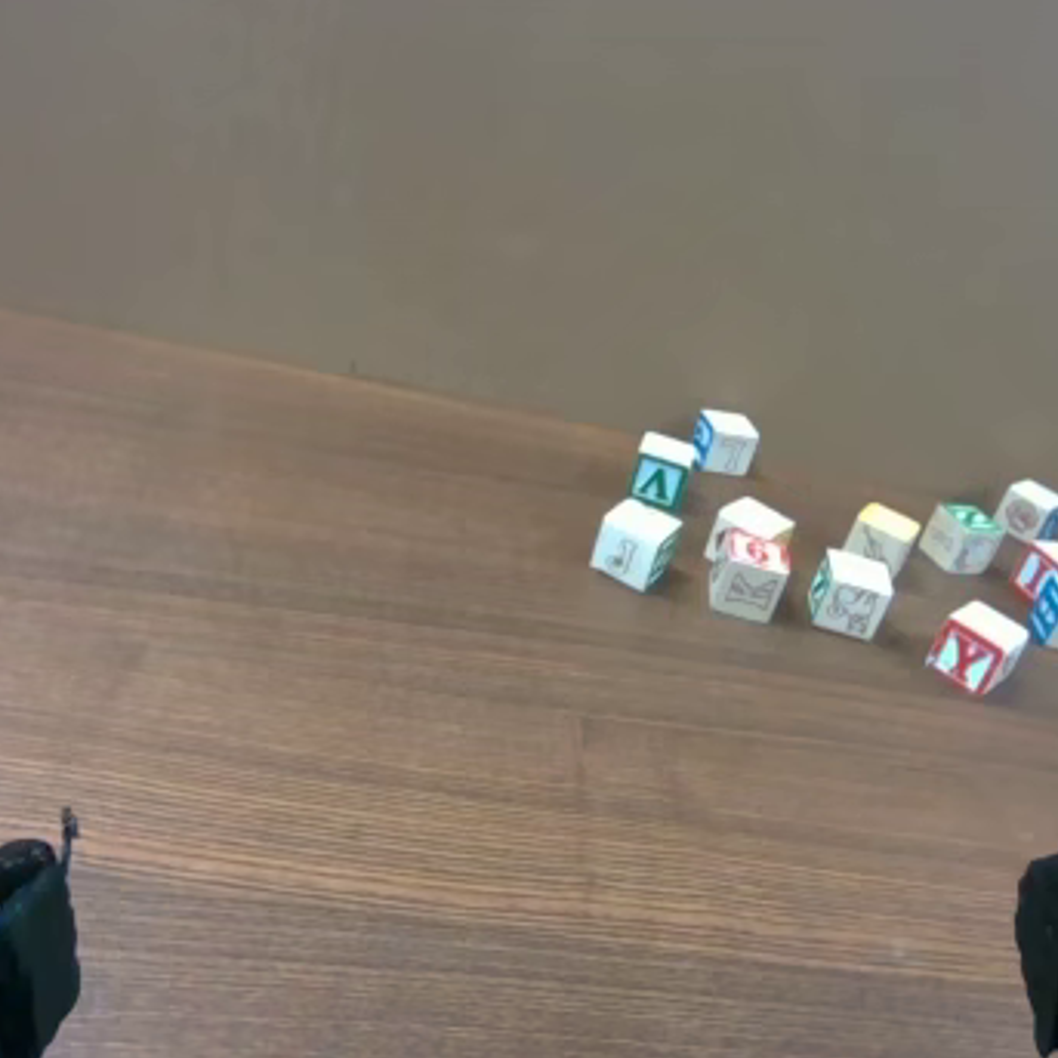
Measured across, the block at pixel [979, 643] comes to 3.5cm.
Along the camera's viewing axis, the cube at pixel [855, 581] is 48.4cm out.
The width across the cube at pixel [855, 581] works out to 3.8cm.
